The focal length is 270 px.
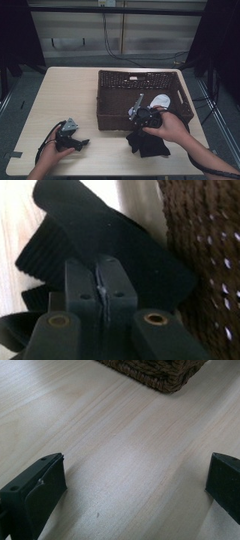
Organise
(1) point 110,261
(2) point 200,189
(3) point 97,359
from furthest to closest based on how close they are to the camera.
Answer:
(2) point 200,189 > (1) point 110,261 > (3) point 97,359

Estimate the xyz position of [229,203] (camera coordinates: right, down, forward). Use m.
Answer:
(0.047, -0.029, 0.130)

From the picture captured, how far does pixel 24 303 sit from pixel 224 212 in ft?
0.49

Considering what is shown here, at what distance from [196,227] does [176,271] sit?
2.7cm

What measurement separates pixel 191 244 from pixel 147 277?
0.116 feet

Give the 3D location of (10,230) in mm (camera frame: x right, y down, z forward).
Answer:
(-82, -29, 194)

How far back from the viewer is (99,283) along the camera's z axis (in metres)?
0.09

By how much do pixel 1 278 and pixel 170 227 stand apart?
0.425 feet

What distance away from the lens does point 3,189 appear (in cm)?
19.0

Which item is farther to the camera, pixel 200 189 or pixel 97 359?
pixel 200 189

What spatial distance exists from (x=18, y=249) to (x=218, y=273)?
0.442 feet

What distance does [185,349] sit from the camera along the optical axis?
66 mm

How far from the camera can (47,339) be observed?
0.06 m

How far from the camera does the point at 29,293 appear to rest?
0.20 meters

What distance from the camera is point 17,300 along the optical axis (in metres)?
0.20

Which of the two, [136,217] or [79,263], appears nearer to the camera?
[79,263]

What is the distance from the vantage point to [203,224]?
15.5 centimetres

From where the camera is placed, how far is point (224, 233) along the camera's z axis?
0.456ft

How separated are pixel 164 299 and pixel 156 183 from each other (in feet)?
0.30

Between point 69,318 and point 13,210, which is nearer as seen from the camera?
point 69,318

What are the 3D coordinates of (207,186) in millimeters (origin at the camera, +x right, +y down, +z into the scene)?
(42, -41, 143)

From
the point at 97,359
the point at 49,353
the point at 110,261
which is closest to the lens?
the point at 49,353

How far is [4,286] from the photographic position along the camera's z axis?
0.20m
